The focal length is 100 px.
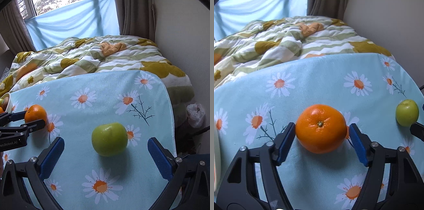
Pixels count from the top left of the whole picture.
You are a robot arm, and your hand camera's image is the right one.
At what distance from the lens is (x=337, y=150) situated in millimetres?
127

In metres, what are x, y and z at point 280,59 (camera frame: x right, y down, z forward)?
(-0.164, -0.188, 0.360)

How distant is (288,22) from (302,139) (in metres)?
0.94

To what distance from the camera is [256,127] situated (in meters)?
0.13

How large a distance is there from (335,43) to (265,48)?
0.41m

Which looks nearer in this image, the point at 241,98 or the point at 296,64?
the point at 241,98

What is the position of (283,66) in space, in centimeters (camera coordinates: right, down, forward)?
(-7.1, -7.5, 18.0)

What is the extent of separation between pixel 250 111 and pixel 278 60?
0.30 m

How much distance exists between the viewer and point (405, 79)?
193 mm

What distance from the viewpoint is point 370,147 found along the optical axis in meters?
0.07

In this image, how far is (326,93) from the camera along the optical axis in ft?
0.54

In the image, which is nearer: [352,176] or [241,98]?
[352,176]

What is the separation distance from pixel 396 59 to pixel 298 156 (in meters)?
0.84

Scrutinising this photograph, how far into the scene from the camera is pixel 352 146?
5.16 inches

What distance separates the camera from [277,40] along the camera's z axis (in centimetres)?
50.1

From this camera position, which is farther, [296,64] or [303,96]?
[296,64]

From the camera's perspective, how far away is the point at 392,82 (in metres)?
0.20
